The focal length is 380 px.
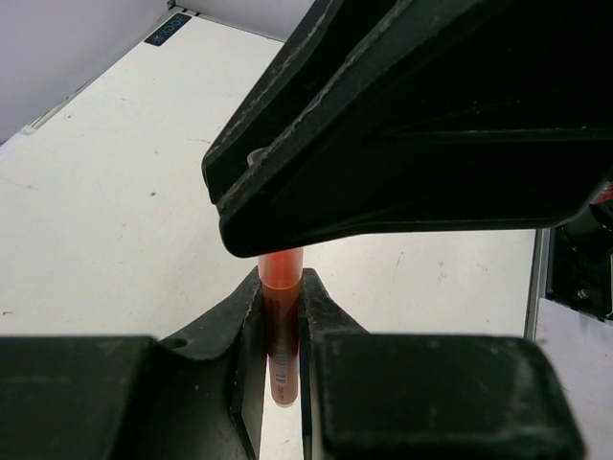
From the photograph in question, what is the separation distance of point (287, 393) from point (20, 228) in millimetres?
462

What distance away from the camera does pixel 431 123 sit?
67 millimetres

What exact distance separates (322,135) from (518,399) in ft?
0.157

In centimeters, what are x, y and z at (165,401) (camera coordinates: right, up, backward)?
(-1.6, -2.0, -4.5)

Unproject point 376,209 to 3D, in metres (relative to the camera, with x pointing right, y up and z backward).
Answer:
(0.017, 0.005, -0.083)

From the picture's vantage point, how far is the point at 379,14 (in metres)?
0.072

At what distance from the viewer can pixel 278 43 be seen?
0.677 metres

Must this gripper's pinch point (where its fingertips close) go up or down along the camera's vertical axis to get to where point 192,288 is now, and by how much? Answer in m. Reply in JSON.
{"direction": "down", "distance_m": 0.046}

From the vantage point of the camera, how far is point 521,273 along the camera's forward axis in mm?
458

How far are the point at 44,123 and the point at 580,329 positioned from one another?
775mm

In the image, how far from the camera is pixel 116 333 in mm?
395

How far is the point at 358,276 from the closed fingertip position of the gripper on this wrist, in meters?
0.307

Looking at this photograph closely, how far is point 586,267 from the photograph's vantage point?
46.0 centimetres

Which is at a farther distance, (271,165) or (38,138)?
(38,138)

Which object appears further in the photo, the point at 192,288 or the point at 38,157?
the point at 38,157

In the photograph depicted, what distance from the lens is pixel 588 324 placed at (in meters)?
0.427

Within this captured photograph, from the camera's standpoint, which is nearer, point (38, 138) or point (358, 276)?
point (358, 276)

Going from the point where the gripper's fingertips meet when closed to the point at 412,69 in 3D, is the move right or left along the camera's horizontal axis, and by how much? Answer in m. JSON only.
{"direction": "right", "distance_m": 0.023}

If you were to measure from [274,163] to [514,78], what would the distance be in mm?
44

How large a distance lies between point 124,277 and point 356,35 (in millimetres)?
423

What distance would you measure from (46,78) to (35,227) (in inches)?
10.20

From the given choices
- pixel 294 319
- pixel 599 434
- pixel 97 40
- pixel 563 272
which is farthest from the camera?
pixel 97 40

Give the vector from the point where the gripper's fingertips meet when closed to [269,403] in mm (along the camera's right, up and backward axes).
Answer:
(-24, -151, -220)

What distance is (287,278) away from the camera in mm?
107

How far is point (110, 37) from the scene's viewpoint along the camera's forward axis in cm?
64.3

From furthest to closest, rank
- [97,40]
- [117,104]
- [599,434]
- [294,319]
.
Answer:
[97,40] > [117,104] > [599,434] > [294,319]

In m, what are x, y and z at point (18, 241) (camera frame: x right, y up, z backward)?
(-0.335, -0.010, -0.444)
